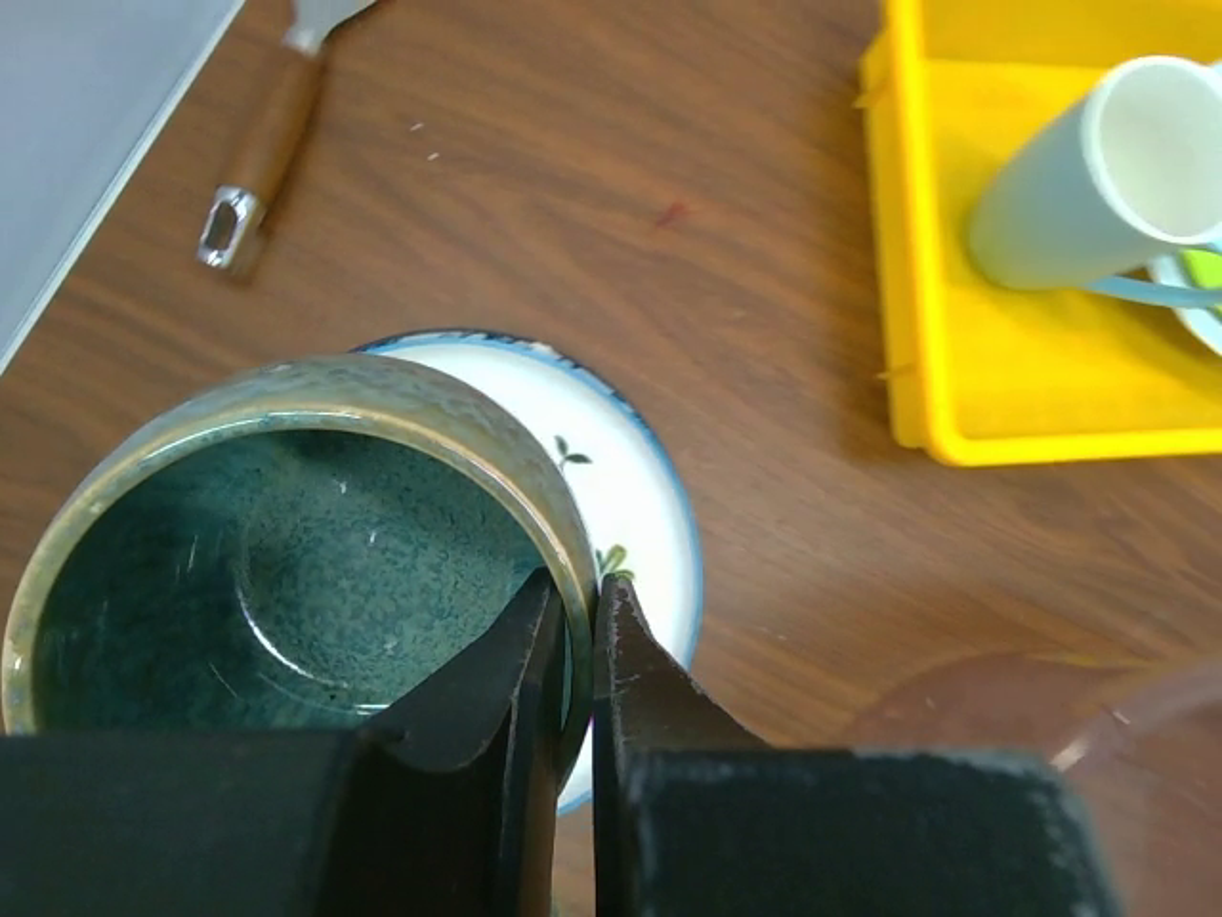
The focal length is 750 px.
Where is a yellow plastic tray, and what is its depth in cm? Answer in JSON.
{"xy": [1003, 377], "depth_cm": 40.6}
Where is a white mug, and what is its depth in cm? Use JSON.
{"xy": [1072, 220], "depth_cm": 32.9}
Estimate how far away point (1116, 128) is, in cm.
33.7
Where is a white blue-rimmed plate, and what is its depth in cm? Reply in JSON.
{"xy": [631, 495], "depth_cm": 32.2}
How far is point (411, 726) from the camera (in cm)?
7.4
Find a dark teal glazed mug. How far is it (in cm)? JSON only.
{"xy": [298, 543], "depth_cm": 16.0}
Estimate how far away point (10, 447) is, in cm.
33.0
